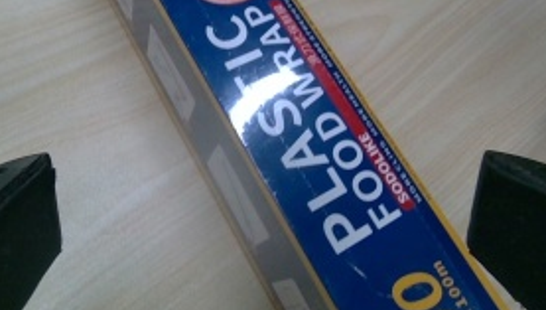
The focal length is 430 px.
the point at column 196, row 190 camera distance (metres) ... 0.18
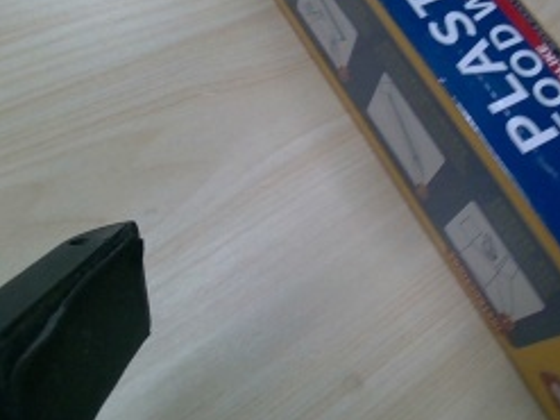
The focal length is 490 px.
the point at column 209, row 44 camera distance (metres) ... 0.20
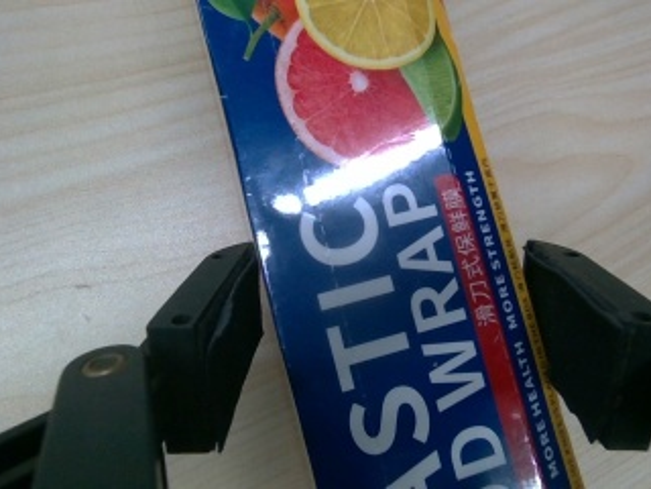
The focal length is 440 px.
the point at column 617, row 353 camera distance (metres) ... 0.06
